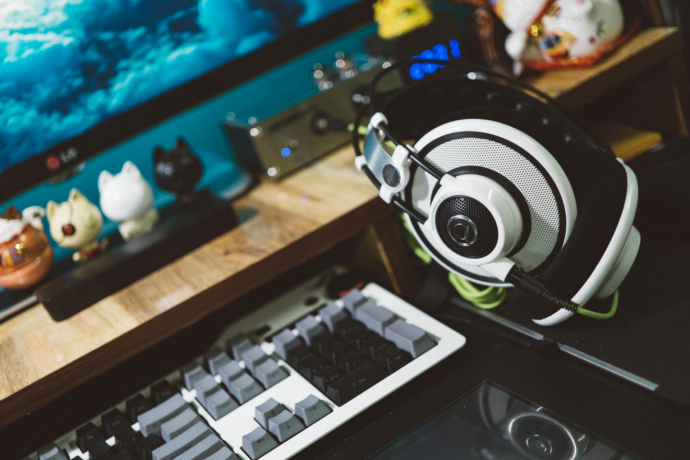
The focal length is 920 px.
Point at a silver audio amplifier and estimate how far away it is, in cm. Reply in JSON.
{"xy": [300, 127], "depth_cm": 76.6}
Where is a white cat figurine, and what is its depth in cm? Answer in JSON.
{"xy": [128, 201], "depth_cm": 68.5}
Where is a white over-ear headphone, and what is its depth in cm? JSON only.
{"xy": [506, 190], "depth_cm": 54.4}
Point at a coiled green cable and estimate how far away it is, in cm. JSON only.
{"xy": [490, 291], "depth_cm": 63.4}
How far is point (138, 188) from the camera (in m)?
0.69
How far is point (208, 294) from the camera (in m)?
0.63
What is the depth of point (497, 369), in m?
0.55
